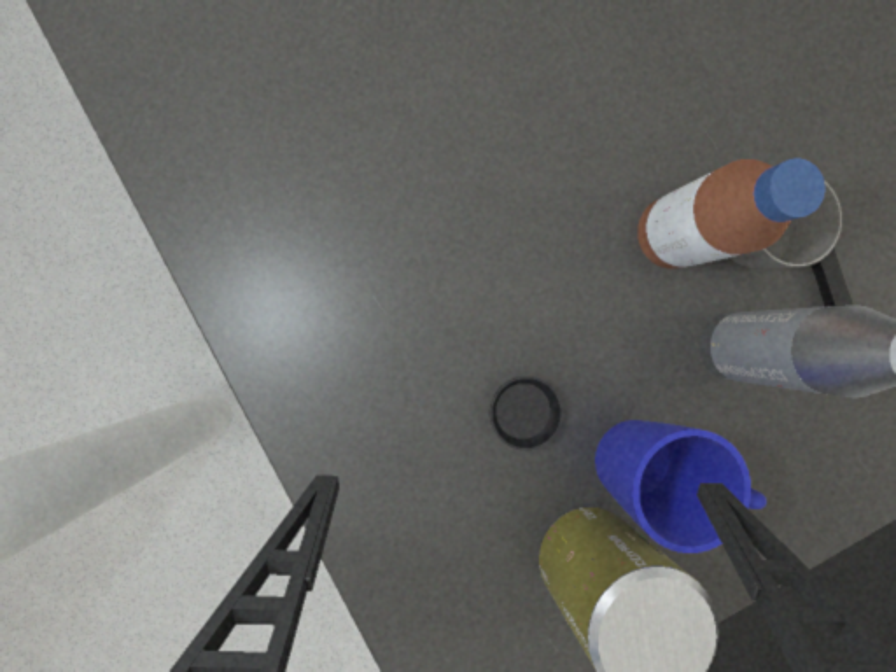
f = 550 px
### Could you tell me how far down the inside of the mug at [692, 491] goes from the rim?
3.1 inches

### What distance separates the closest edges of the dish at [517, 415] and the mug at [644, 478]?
1.4 inches

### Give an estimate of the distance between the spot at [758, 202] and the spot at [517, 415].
7.9 inches

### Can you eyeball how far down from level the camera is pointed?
85 deg

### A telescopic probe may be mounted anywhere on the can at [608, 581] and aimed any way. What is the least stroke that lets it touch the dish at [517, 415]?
2.1 inches

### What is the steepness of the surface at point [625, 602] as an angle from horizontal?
1 deg

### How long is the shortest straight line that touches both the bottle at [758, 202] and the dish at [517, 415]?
4.7 inches

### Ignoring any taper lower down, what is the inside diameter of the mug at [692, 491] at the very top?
2.6 inches

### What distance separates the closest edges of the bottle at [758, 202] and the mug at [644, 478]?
4.2 inches

